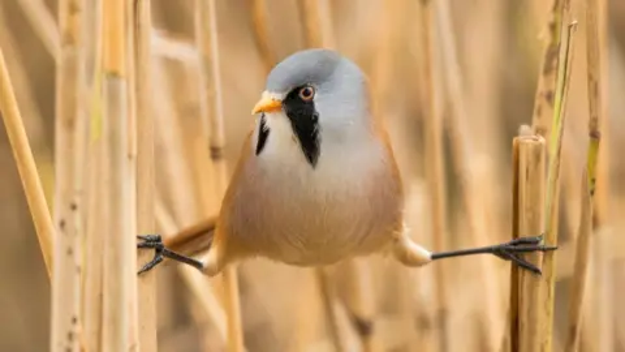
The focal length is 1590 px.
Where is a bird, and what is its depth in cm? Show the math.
Pixel: (313, 181)
Endpoints: (141, 236), (555, 248)
Span in the image = √((555 - 141)² + (248 - 236)²) = 414 px
Actual span ≈ 12.0 cm
Depth = focal length × actual span / span in the image = 1590 × 12.0 / 414 = 46.1 cm
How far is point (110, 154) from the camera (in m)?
0.37
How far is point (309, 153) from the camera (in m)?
0.45
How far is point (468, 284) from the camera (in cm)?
62.3
